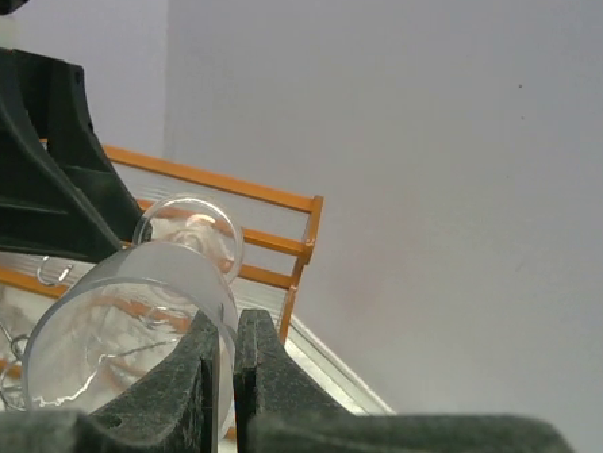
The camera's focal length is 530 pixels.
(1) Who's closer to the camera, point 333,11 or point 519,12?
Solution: point 519,12
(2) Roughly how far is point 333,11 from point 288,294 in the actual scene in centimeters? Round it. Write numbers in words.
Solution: thirty-six centimetres
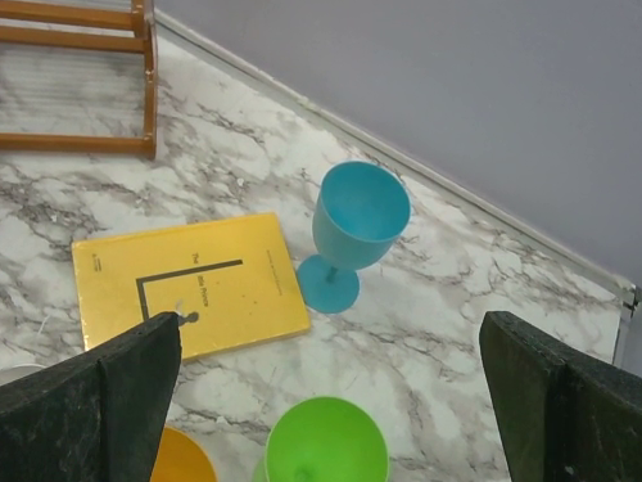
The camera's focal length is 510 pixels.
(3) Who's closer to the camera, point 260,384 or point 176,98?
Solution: point 260,384
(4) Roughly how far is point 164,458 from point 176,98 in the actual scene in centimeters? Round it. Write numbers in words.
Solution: forty-eight centimetres
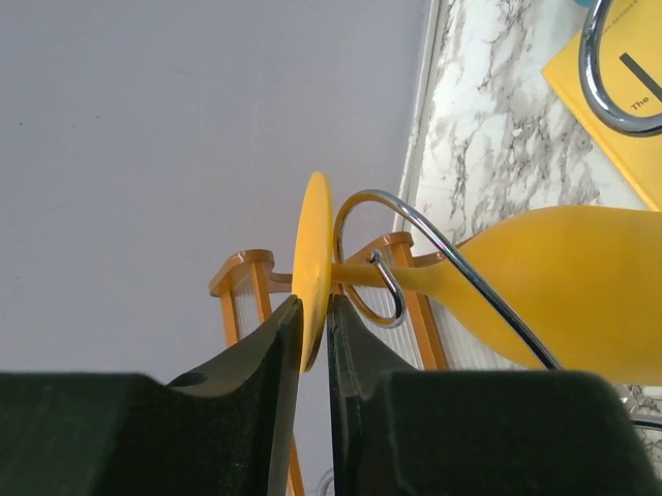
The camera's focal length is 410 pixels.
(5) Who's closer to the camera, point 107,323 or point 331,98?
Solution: point 107,323
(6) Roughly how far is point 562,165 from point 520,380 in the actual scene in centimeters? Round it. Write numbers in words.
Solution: forty-five centimetres
